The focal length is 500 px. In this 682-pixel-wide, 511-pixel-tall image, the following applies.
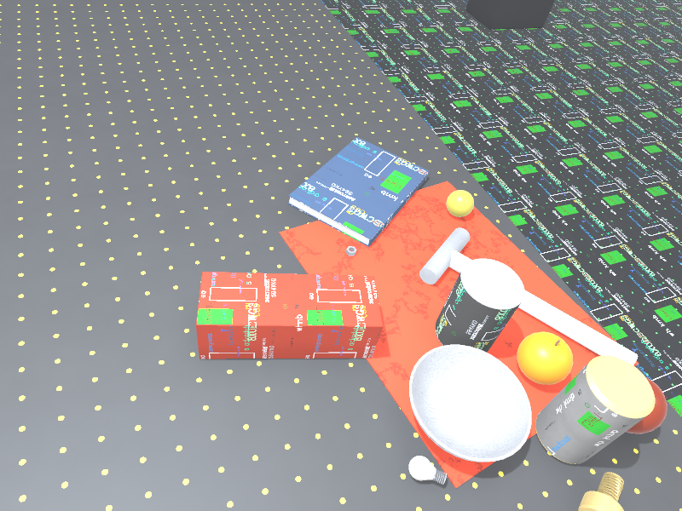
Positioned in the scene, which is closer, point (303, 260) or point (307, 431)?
point (307, 431)

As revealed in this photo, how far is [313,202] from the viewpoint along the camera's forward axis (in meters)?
0.746

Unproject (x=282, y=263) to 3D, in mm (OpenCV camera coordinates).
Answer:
(-80, 11, 678)

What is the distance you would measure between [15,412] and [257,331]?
248 millimetres

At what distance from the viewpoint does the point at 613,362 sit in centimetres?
49.2

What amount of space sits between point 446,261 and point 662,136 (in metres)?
2.268

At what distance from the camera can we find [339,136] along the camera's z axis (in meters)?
0.906

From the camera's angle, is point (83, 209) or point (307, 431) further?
point (83, 209)

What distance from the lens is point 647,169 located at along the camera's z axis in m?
2.160

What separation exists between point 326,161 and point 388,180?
11.5 cm

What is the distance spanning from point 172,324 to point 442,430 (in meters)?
0.331

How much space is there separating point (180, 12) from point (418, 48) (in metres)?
1.771

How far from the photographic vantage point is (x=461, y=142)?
2077 mm

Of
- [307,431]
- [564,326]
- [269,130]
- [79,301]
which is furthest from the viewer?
[269,130]

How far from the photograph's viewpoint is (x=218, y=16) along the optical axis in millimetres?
1168

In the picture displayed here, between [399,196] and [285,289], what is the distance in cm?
30.4

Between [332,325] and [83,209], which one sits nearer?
[332,325]

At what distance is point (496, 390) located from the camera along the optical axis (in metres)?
0.572

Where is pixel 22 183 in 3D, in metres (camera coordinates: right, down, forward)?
(-0.452, -0.102, 0.706)

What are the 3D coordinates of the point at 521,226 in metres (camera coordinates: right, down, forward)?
(0.638, -0.101, 1.760)

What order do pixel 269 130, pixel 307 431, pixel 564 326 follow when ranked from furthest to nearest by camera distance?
pixel 269 130, pixel 564 326, pixel 307 431

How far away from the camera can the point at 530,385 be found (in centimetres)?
60.4

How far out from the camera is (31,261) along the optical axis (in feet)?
2.029
